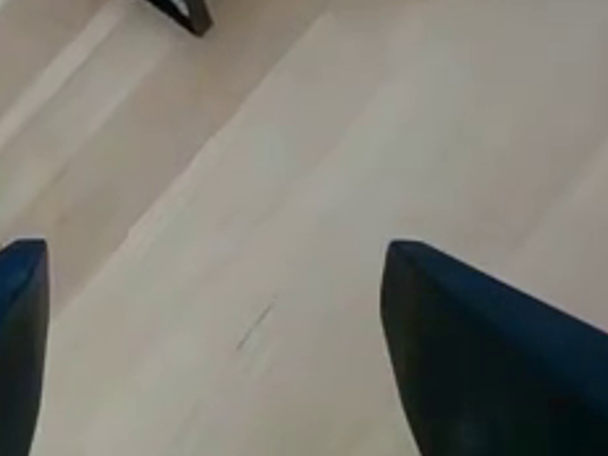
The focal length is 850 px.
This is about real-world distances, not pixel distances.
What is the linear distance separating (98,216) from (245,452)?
0.129m

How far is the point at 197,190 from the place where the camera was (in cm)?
40.9

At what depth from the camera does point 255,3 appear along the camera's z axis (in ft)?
1.401

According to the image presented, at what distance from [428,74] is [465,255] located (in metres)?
0.087

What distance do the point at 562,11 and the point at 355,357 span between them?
18.9 centimetres

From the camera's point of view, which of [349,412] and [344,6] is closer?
[349,412]

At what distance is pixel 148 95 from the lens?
420mm

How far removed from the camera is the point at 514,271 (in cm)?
39.7

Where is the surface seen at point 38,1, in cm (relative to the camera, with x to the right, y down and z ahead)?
(-14.3, -12.2, 43.3)

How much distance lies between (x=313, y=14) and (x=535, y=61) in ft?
0.347

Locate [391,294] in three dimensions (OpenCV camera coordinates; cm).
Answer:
(1.0, 0.8, 11.0)

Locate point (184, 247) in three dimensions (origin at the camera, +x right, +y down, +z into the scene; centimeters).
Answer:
(-5.7, 0.9, 40.3)

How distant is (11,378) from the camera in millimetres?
91

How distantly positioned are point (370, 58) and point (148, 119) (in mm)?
113

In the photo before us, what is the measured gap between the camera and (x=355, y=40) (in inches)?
16.58

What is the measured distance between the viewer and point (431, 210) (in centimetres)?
40.3

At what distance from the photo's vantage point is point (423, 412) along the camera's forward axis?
10.1 centimetres

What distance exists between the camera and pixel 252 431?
1.267 feet

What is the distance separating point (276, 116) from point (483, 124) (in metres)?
0.095
